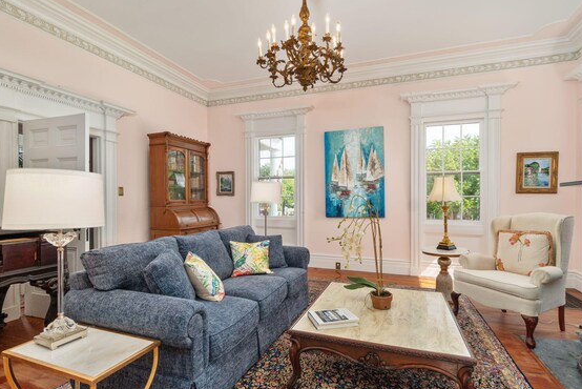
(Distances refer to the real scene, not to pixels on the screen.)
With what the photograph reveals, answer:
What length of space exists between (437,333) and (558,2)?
3668 millimetres

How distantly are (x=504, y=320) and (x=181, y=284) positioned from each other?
298 centimetres

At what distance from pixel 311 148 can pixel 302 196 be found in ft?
2.63

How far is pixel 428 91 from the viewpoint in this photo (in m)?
4.27

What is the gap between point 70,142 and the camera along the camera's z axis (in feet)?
9.53

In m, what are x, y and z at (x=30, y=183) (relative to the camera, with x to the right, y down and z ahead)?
(-1.13, -0.05, 1.34)

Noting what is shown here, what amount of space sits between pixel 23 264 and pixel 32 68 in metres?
1.98

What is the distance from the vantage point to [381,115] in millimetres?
4578

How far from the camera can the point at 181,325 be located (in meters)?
1.50

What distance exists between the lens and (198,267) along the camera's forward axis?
2139 millimetres

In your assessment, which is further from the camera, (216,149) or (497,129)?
(216,149)

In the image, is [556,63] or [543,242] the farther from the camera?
[556,63]

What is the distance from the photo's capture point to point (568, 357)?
2.14 meters

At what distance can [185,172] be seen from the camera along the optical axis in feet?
15.5

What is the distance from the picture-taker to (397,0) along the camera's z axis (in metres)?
3.05

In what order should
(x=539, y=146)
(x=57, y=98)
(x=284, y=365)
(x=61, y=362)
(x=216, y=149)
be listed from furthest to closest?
(x=216, y=149), (x=539, y=146), (x=57, y=98), (x=284, y=365), (x=61, y=362)

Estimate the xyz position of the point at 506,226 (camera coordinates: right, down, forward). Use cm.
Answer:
(229, 34, 311)

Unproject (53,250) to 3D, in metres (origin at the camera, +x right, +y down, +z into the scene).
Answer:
(-2.03, 0.48, 2.62)

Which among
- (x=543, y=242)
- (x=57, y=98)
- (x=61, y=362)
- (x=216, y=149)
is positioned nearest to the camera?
(x=61, y=362)

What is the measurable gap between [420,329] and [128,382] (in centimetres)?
169

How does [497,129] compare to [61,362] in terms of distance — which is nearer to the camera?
[61,362]

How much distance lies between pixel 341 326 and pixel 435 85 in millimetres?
3889

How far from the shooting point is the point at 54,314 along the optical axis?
2673mm
